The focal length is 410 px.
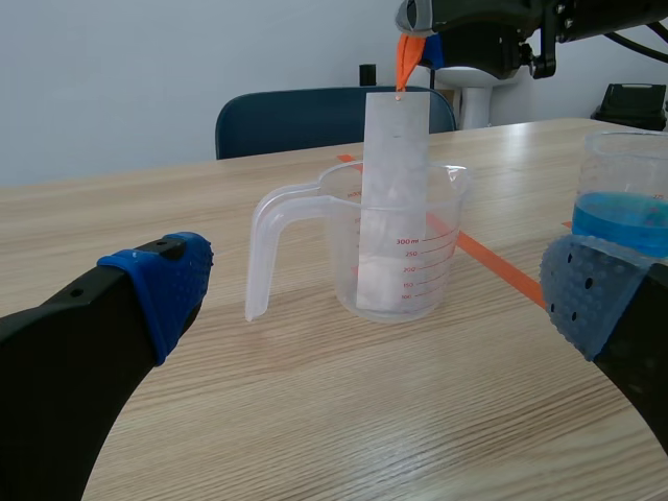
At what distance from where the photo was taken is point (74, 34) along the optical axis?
1.209 meters

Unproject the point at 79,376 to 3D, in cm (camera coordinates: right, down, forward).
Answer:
(-4.6, 2.1, 7.2)

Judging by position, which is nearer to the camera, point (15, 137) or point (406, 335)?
point (406, 335)

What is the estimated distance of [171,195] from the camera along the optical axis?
1.618 feet

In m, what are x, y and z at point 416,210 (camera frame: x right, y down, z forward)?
(0.041, -0.024, 0.210)

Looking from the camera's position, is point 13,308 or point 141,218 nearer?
point 13,308

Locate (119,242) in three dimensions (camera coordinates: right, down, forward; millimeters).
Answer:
(-205, -14, 383)

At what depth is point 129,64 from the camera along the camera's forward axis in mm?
1308

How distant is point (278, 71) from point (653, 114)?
1881 millimetres

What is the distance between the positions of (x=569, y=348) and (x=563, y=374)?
2.5 cm

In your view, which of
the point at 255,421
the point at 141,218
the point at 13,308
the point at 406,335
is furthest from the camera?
the point at 141,218

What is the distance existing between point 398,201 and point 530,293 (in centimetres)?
11.6

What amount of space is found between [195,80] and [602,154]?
4.735 ft

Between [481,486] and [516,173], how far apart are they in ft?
1.451

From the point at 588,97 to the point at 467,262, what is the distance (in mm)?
2686

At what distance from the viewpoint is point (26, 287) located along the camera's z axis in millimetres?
318

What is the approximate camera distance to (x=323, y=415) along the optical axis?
203 millimetres

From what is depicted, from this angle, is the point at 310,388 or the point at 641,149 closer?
the point at 310,388

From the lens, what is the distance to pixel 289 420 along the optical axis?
0.662 ft

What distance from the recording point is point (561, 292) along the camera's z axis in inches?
3.97

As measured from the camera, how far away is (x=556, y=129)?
73.8cm

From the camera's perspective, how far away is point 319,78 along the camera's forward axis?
66.97 inches

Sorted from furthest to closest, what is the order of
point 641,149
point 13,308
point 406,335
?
point 641,149 → point 13,308 → point 406,335
